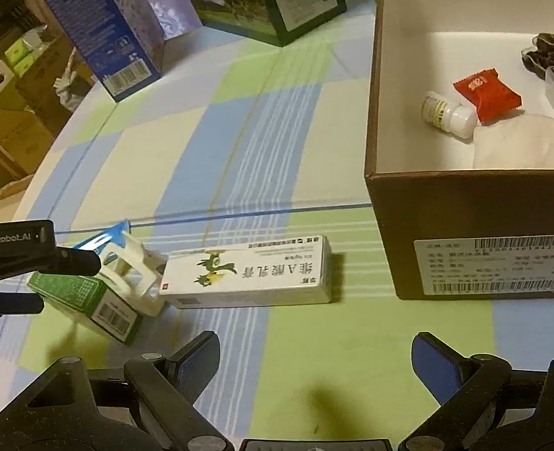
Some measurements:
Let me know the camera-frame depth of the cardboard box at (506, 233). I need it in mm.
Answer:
144 mm
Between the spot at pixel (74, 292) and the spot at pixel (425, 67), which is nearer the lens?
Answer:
The spot at pixel (74, 292)
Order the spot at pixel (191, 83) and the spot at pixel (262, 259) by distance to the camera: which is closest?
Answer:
The spot at pixel (262, 259)
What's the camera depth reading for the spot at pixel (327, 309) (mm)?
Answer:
243 mm
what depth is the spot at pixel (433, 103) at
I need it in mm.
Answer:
282 mm
